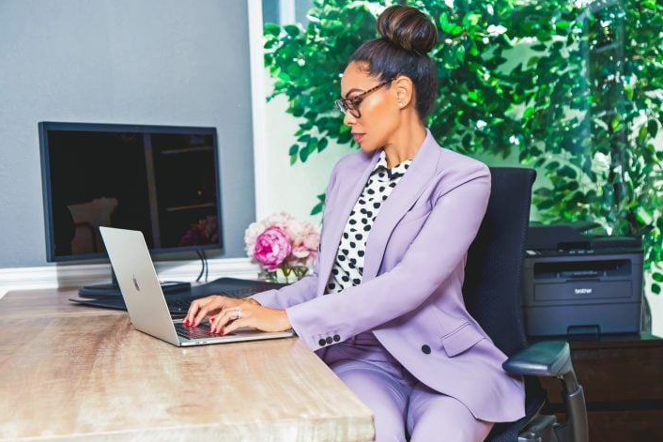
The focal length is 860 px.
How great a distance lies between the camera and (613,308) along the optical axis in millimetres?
2612

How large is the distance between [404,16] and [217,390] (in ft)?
3.86

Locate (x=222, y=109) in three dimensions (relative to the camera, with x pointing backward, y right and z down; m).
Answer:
(-2.94, -0.38, -0.38)

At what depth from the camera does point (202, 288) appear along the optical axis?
250 cm

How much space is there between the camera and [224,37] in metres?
2.93

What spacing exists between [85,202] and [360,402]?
1.51 meters

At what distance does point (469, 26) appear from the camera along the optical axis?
10.2 ft

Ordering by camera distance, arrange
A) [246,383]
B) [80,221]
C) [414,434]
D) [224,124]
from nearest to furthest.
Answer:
1. [246,383]
2. [414,434]
3. [80,221]
4. [224,124]

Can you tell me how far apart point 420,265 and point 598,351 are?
954 millimetres

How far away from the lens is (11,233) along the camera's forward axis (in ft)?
9.10

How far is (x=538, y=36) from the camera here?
317cm

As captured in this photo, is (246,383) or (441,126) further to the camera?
(441,126)

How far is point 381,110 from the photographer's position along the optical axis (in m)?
2.09

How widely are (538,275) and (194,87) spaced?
129 centimetres

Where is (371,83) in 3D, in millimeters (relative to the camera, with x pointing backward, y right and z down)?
(-2078, 97, -335)

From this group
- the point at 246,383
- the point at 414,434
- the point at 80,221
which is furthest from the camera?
the point at 80,221

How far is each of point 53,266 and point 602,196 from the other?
1997mm

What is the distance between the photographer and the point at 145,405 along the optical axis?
45.3 inches

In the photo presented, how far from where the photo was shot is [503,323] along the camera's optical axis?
203 centimetres

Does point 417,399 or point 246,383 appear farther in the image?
point 417,399

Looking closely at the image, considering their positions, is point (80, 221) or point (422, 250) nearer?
point (422, 250)

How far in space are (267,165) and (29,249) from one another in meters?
0.84

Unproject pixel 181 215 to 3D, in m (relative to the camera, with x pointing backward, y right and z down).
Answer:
(-2.62, -0.46, -0.02)
